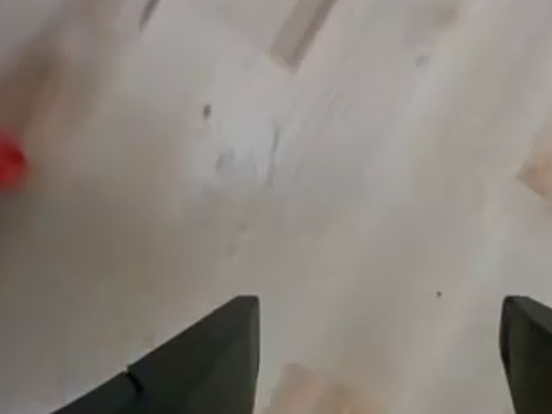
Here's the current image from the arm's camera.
Input: What's the depth to the spot at (x=491, y=317) in cm? Return JSON.
Output: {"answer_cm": 20.6}
Input: Can you tell how far the spot at (x=362, y=53) is from the camera in cm? Return JSON.
Output: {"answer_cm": 18.3}
Input: Which of the spot at (x=174, y=96) and the spot at (x=478, y=228) is at the front, depth-wise? Return JSON.
Output: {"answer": "spot at (x=174, y=96)"}
Input: camera to the spot at (x=89, y=131) distance pls
(Unit: cm) Return JSON.
Output: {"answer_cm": 16.7}
Input: The spot at (x=337, y=395) — depth in cm? Return JSON.
Output: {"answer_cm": 19.4}
Input: Range to the spot at (x=326, y=373) in cm? Return JSON.
Output: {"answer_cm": 19.3}
